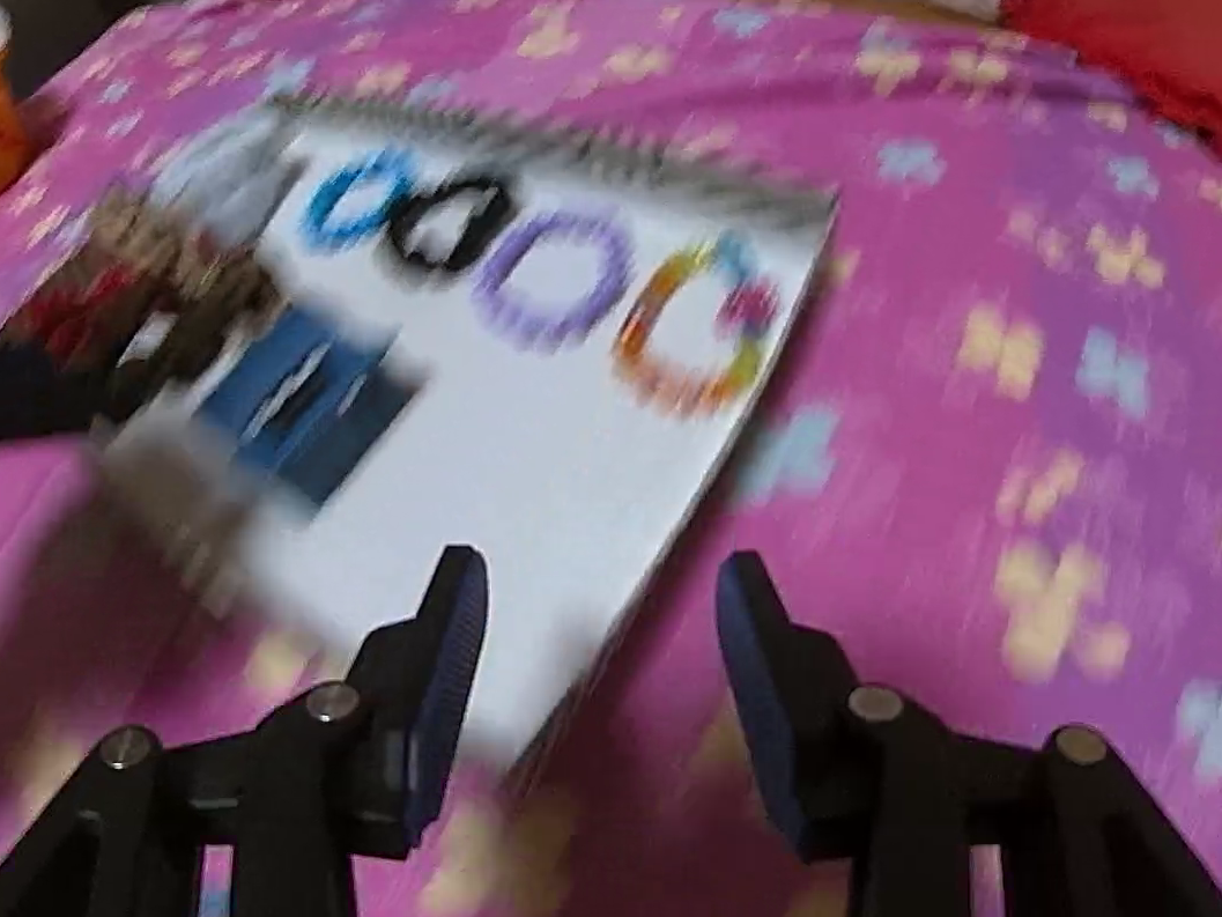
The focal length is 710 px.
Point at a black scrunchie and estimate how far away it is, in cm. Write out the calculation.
Position in the image: (494, 213)
Edges: (389, 254), (515, 202)
Size in pixels = √((515 - 389)² + (254 - 202)²) = 136 px
Real size ≈ 6.0 cm
Distance from the camera = focal length · real size / size in pixels = 710 · 6.0 / 136 = 31.3 cm
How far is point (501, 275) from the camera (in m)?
0.286
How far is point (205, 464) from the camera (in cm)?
24.2
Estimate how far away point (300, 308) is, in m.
0.242
